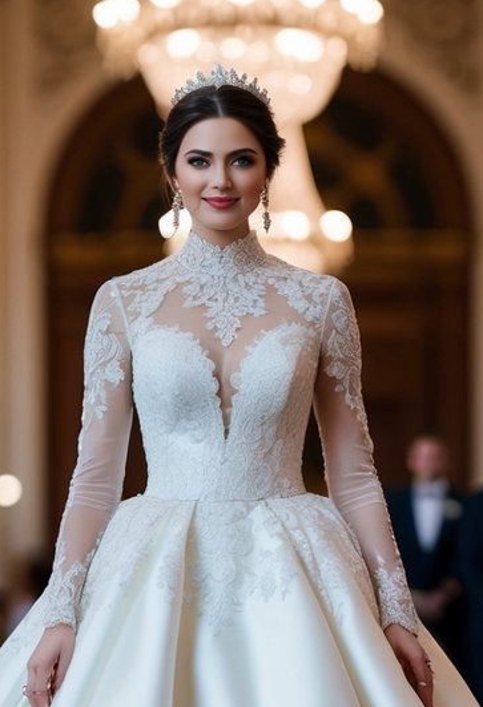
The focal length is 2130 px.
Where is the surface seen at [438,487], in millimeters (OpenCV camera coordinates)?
(996, 676, 10794)

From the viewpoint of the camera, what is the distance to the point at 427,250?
55.2 feet

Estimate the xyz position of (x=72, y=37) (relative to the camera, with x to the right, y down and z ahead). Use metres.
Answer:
(-1.32, -2.46, 16.92)

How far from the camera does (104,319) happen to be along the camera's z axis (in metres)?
3.42

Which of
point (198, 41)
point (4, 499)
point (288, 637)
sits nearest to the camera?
point (288, 637)

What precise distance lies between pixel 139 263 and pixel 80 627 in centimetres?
1369

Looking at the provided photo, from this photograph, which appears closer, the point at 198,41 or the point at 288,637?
the point at 288,637

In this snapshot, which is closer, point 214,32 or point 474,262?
point 214,32

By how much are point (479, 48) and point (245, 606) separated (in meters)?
14.1

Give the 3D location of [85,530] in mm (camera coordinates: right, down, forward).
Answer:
(-246, 280, 3354)

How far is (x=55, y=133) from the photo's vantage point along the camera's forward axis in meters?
16.8

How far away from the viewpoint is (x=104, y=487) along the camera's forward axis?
3388 mm

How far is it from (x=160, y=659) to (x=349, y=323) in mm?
705

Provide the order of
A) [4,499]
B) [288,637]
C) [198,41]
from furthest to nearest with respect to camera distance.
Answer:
[4,499]
[198,41]
[288,637]

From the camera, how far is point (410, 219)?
16.9 meters

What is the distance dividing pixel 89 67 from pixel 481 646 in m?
8.00

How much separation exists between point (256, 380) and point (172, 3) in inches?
329

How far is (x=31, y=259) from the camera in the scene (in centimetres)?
1685

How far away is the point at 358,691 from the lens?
3.12 m

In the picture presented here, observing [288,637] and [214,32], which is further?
[214,32]

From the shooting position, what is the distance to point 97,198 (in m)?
17.0

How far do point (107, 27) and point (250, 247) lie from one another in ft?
28.1

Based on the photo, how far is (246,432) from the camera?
133 inches
